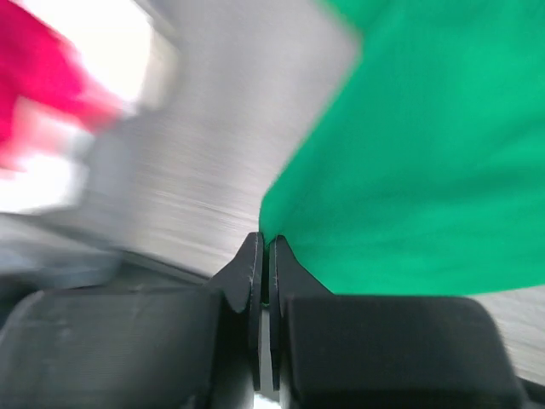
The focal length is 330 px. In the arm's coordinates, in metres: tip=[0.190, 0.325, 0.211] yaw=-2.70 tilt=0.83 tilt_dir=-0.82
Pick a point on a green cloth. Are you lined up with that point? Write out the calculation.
Green cloth: at (411, 193)
Where the gripper would land if lowered vertically: (328, 207)
Error right in the image ≈ 0.072 m
Error up in the image ≈ 0.014 m
Image right, in the arm's axes = (cos(yaw), sin(yaw)) = (cos(-2.70), sin(-2.70)) = (-0.904, -0.427)
Image up, in the arm's axes = (-sin(yaw), cos(yaw)) = (0.427, -0.904)
Move = error right × image right + error up × image up = 0.072 × (-0.904, -0.427) + 0.014 × (0.427, -0.904) = (-0.059, -0.043) m
Goal = tip + move = (0.190, 0.325) + (-0.059, -0.043) = (0.131, 0.282) m
Length of the move = √((-0.059)² + (-0.043)²) = 0.073 m
Lined up (within 0.02 m)? 0.073 ≥ 0.02, so no
